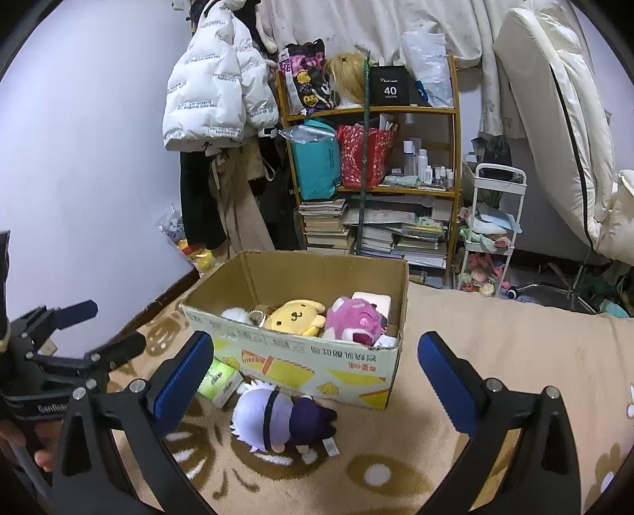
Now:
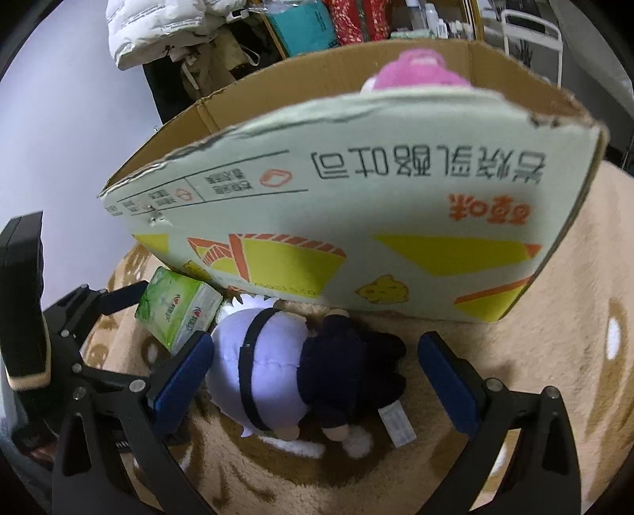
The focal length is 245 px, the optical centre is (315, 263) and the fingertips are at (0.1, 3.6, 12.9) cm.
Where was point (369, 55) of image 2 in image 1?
[346, 262]
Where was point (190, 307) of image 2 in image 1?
[227, 380]
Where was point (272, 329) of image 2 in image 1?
[280, 400]
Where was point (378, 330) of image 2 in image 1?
[325, 407]
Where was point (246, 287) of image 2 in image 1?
[260, 377]
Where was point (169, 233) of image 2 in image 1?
[229, 343]
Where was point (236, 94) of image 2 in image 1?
[267, 259]
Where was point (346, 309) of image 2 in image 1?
[310, 395]
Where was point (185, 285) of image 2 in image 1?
[225, 368]
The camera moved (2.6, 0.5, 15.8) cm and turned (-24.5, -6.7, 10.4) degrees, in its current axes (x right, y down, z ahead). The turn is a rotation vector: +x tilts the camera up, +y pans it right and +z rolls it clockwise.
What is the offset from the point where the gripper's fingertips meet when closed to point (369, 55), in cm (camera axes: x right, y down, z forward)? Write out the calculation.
Match in image 1: (346, 262)
Lens distortion: too large to triangulate
Depth by eye ~ 12.2 cm
Right of the camera ~ 3.7 cm
Down from the camera ~ -14.5 cm
From the fingertips = (right, down, depth) - fingertips = (3.7, -14.5, 12.2) - (0.1, 3.6, 12.9) = (3.6, -18.1, -0.7) cm
Would closing now pinch that exact spot? no
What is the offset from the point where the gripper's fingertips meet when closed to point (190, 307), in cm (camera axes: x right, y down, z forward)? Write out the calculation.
Match in image 1: (227, 380)
Lens distortion: large, but it mostly cancels out here
Without the rotation = (227, 380) rotated by (24.5, 6.7, -10.4) degrees = (276, 276)
Parallax in x = 276 - 190 = 86 px
Pixels from centre = 276 - 315 = -39 px
Depth = (focal length * move right - pixels from centre * move ahead) / parallax = (245 * 2.6 - (-39) * 15.8) / 86 = (637 - (-616.2)) / 86 = 1253.2 / 86 = 14.6 cm
Right of the camera ~ -8.4 cm
Down from the camera ~ 2.9 cm
From the fingertips = (right, down, depth) - fingertips = (-8.4, 2.9, 14.6) - (0.1, 3.6, 12.9) = (-8.5, -0.7, 1.7) cm
Would closing now pinch that exact spot? no
